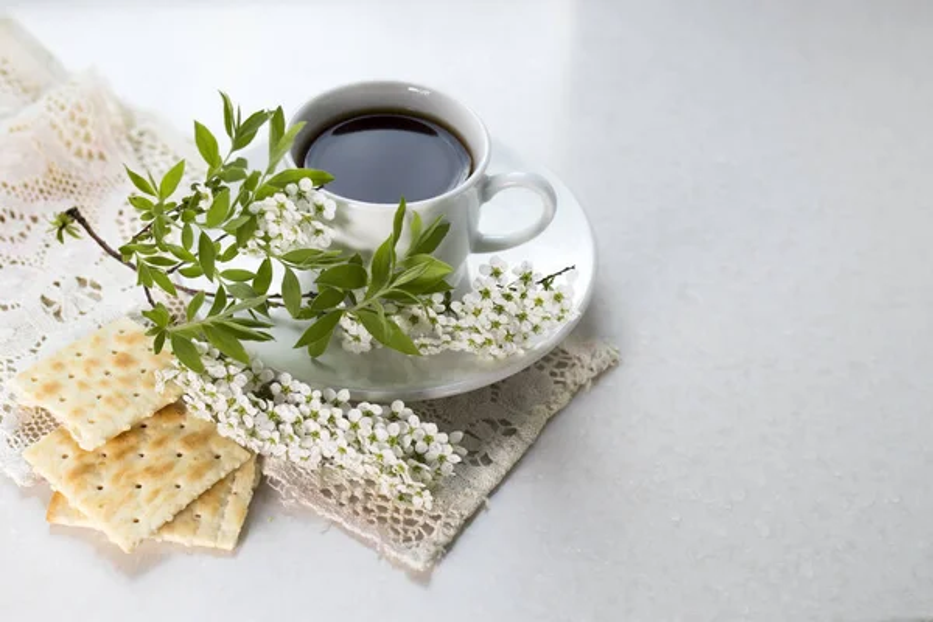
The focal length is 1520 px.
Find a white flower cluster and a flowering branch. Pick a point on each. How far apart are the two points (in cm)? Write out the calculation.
White flower cluster: pixel (321, 425), depth ≈ 55.5 cm
Flowering branch: pixel (296, 248), depth ≈ 56.1 cm
Difference in the image plane ≈ 6.6 cm
Depth difference = 56.1 - 55.5 = 0.6 cm
Straight-line distance = √(difference in the image plane² + depth difference²) = √(6.6² + 0.6²) = 6.6 cm
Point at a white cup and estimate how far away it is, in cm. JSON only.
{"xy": [448, 204], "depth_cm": 56.6}
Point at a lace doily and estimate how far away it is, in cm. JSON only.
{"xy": [471, 481], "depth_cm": 57.7}
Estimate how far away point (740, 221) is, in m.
0.699
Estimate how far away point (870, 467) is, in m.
0.600
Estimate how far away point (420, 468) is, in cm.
55.7
